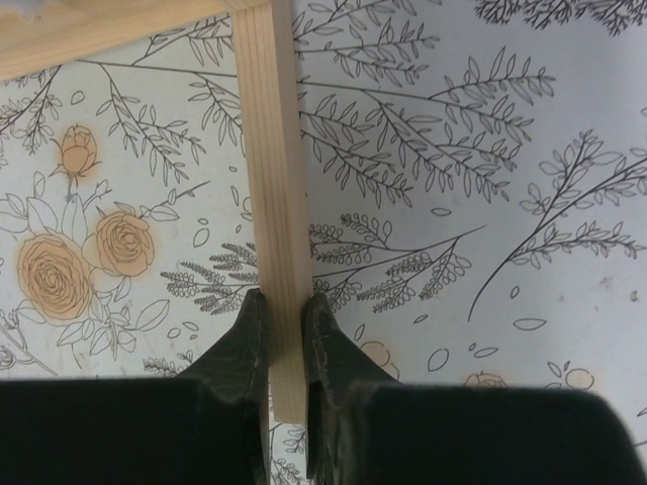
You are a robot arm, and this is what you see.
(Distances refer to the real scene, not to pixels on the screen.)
> Quick check: how far is the point at 451,155 from the point at 646,118? Roughly is fine.
5 cm.
> Is the point at 451,155 more than 7.1 cm from where the picture was taken? Yes or no?
Yes.
> The point at 54,163: how much farther than the point at 537,164? Roughly is fine.
3 cm.
> Out of the point at 646,118 and the point at 156,248, which is closer in?
The point at 646,118.
> nearer the camera? the point at 385,233 or the point at 417,414
The point at 417,414.
> How much is the distance from the point at 417,414 to the point at 537,164? Roughly is fine.
12 cm.
> How far apart are the point at 156,248 and the point at 385,233 in real space, point to point? Roughly is fine.
9 cm.
